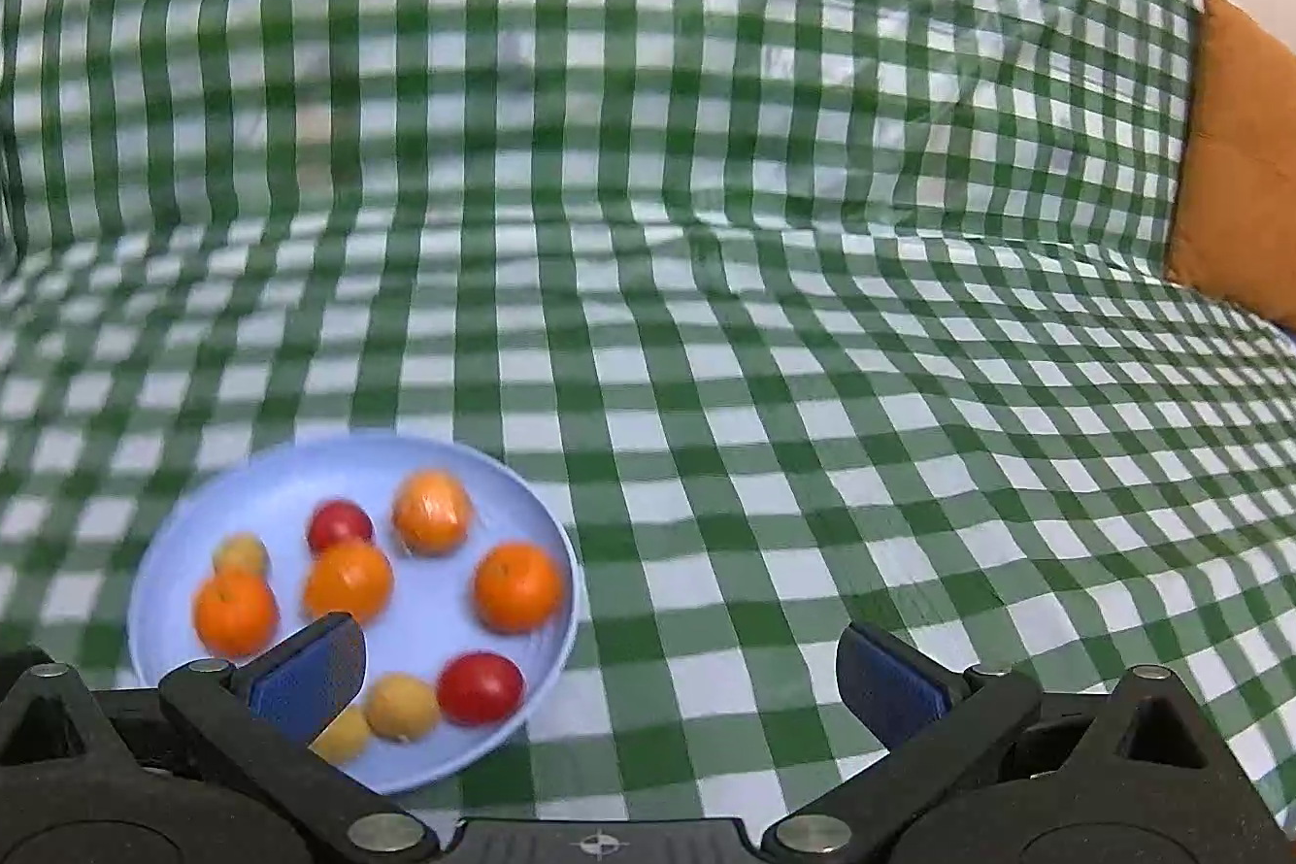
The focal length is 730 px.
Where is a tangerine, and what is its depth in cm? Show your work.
Pixel: (518, 587)
Endpoints: (472, 587), (563, 587)
Span in pixels = 563 - 472 = 91 px
Physical span ≈ 3.8 cm
Distance from the camera = focal length * physical span / span in pixels = 730 * 3.8 / 91 = 30.5 cm
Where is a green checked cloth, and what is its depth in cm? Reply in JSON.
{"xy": [729, 171], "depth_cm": 64.7}
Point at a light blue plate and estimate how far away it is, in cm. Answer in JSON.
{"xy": [270, 495], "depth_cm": 34.0}
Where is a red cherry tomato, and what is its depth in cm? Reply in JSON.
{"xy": [481, 688], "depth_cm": 25.7}
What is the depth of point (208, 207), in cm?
57.8
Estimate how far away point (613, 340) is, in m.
0.479
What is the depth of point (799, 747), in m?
0.269
